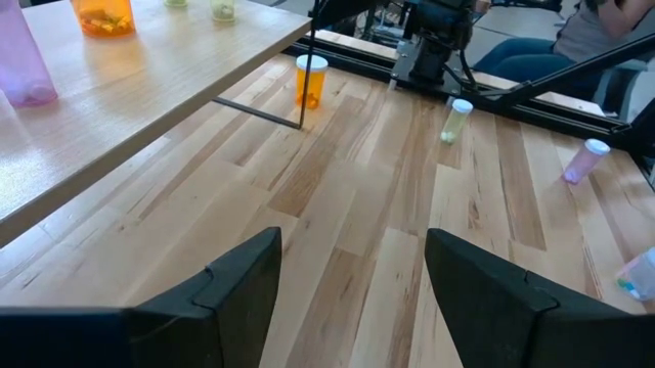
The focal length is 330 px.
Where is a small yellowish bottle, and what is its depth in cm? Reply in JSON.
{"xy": [463, 107], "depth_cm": 46.5}
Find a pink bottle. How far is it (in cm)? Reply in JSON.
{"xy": [595, 149], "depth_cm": 43.1}
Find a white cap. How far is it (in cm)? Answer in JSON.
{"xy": [319, 62], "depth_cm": 48.7}
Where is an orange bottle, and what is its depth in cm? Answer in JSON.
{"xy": [105, 18], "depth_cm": 25.9}
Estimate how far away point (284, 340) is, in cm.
25.6
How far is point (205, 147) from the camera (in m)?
0.411
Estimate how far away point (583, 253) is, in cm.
37.3
